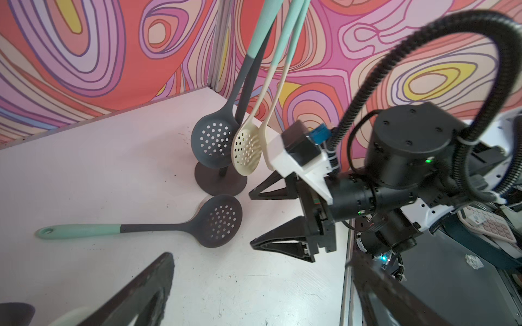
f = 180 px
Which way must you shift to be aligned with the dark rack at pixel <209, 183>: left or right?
The dark rack at pixel <209, 183>? left.

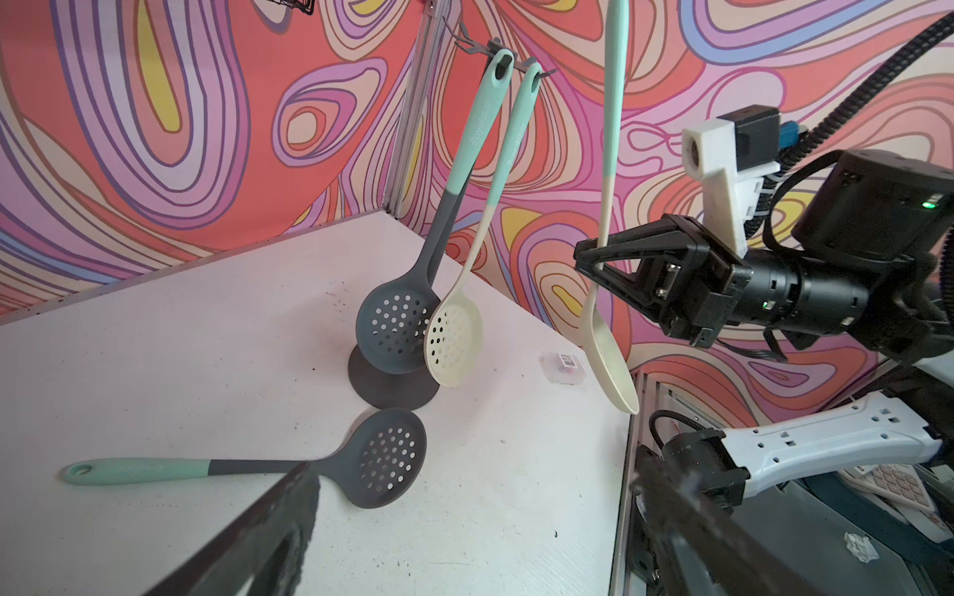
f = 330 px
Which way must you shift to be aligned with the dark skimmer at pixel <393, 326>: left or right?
The dark skimmer at pixel <393, 326>? left.

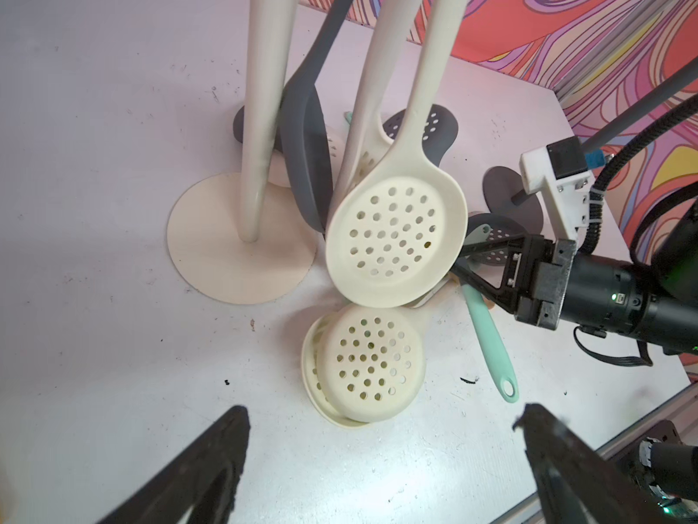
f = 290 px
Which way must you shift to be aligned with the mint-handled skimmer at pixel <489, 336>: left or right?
The mint-handled skimmer at pixel <489, 336>? right.

